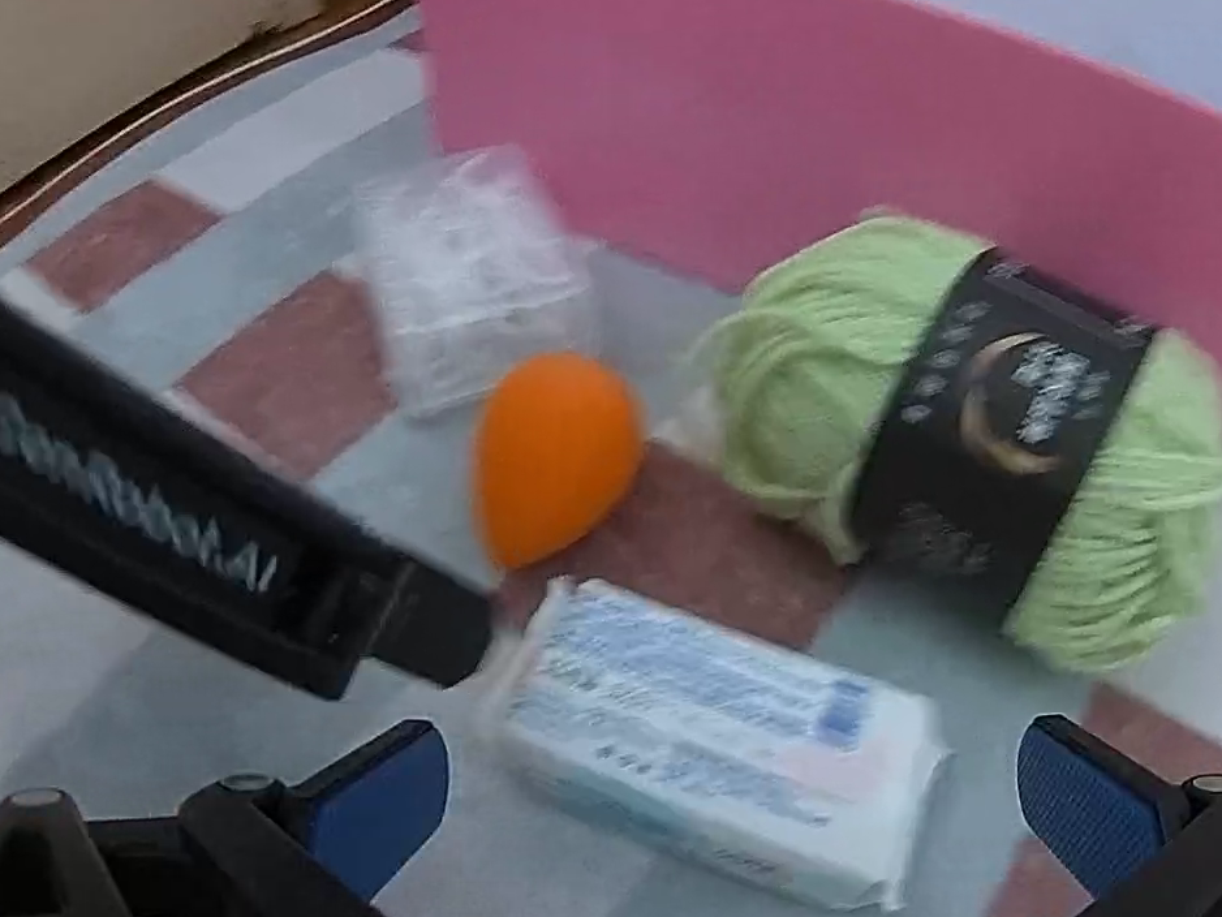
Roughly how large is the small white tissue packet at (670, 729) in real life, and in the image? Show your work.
True size: about 8.8 cm
Opposite edges: (509, 672), (921, 819)
Size in the image = sqrt((921 - 509)^2 + (819 - 672)^2) = 437 px
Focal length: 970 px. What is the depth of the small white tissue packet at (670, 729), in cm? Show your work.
Distance from the camera = focal length * true size / size in the image = 970 * 8.8 / 437 = 19.5 cm
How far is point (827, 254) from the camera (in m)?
0.208
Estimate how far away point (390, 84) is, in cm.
39.2
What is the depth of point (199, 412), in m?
0.260
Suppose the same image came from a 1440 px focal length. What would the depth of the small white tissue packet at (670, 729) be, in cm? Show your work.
Distance from the camera = focal length * true size / size in the image = 1440 * 8.8 / 437 = 29.0 cm
